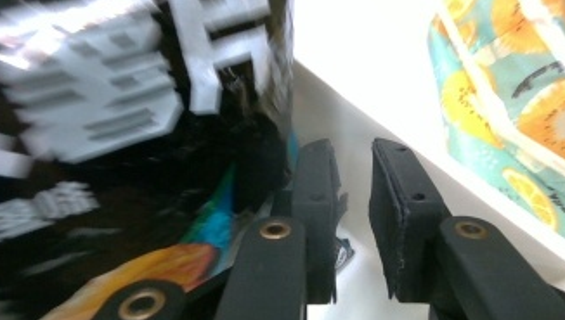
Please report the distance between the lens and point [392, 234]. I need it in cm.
Approximately 8.0 centimeters.
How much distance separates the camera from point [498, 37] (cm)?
18.7 centimeters or so.
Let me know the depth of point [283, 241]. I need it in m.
Roughly 0.068 meters.
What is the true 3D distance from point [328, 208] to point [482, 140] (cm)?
Around 15.5 centimeters.
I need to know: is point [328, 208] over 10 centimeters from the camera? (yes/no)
no
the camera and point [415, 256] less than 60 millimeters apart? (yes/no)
no
